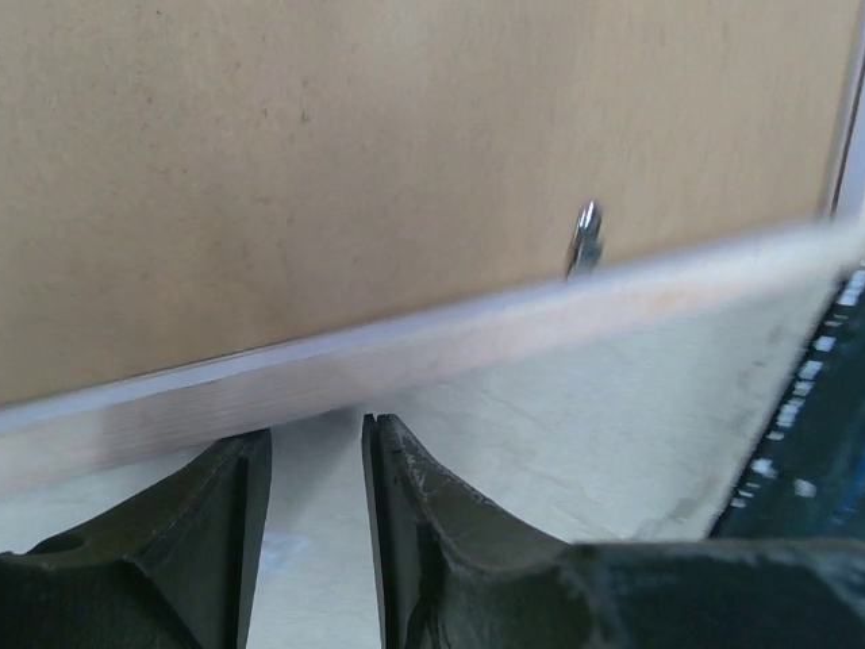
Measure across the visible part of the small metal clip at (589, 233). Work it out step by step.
Actual size ≈ 1.9 cm
Endpoints: (581, 272), (597, 204)
Size in pixels = √((597 − 581)² + (272 − 204)²) = 70 px
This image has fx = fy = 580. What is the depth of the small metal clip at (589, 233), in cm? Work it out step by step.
Distance from the camera = focal length × actual size / size in pixels = 580 × 1.9 / 70 = 15.7 cm
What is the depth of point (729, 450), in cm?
21.9
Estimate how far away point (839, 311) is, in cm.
20.8
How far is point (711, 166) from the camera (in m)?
0.165
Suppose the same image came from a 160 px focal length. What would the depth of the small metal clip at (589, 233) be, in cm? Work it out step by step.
Distance from the camera = focal length × actual size / size in pixels = 160 × 1.9 / 70 = 4.3 cm
